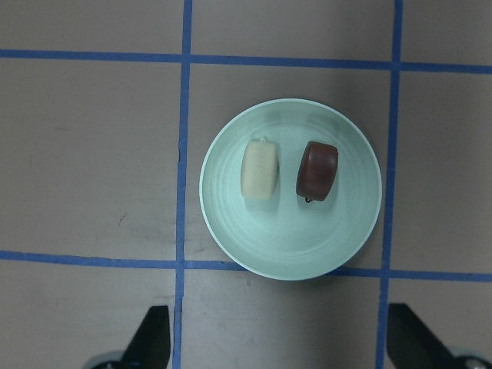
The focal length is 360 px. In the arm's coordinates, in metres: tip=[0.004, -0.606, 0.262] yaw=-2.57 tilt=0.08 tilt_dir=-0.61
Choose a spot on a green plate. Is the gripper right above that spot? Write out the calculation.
Green plate: at (282, 237)
Spot straight below the gripper: (265, 227)
Offset right in the image ≈ 0.019 m
Offset up in the image ≈ -0.012 m
Image right, in the arm's axes = (cos(yaw), sin(yaw)) = (cos(-2.57), sin(-2.57)) = (-0.841, -0.541)
Image up, in the arm's axes = (-sin(yaw), cos(yaw)) = (0.541, -0.841)
Move = offset right · image right + offset up · image up = 0.019 · (-0.841, -0.541) + (-0.012) · (0.541, -0.841) = (-0.022, 0.000) m
Goal = tip + move = (0.004, -0.606) + (-0.022, 0.000) = (-0.018, -0.606) m
Distance to move = √((-0.022)² + 0.000²) = 0.022 m
Lined up (within 0.02 m)? 0.022 ≥ 0.02, so no
